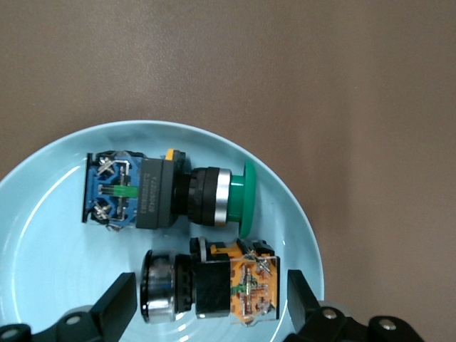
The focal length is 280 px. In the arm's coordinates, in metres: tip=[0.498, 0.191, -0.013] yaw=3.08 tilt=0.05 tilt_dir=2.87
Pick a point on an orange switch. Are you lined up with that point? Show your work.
Orange switch: pixel (214, 286)
Going straight down, the gripper lands at: (212, 278)
Gap right in the picture ≈ 0.001 m
Gap up in the picture ≈ 0.012 m, ignoring height (the point only appears below the landing spot because of the viewpoint)
Picture right, in the arm's axes = (cos(yaw), sin(yaw)) = (cos(3.08), sin(3.08)) = (-0.998, 0.062)
Picture up, in the arm's axes = (-sin(yaw), cos(yaw)) = (-0.062, -0.998)
Move = gap right × picture right + gap up × picture up = 0.001 × (-0.998, 0.062) + 0.012 × (-0.062, -0.998) = (-0.002, -0.012) m
New position = tip + move = (0.498, 0.191) + (-0.002, -0.012) = (0.496, 0.179) m
Length of the move = √((-0.002)² + (-0.012)²) = 0.012 m
Lined up (within 0.02 m)? 0.012 < 0.02, so yes
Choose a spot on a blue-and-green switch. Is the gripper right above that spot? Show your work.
Blue-and-green switch: pixel (167, 194)
Going straight down, the gripper lands at: (212, 278)
Gap right in the picture ≈ -0.018 m
Gap up in the picture ≈ 0.056 m
Picture right, in the arm's axes = (cos(yaw), sin(yaw)) = (cos(3.08), sin(3.08)) = (-0.998, 0.062)
Picture up, in the arm's axes = (-sin(yaw), cos(yaw)) = (-0.062, -0.998)
Move = gap right × picture right + gap up × picture up = -0.018 × (-0.998, 0.062) + 0.056 × (-0.062, -0.998) = (0.014, -0.057) m
New position = tip + move = (0.498, 0.191) + (0.014, -0.057) = (0.512, 0.134) m
Length of the move = √(0.014² + (-0.057)²) = 0.059 m
Lined up (within 0.02 m)? 0.059 ≥ 0.02, so no
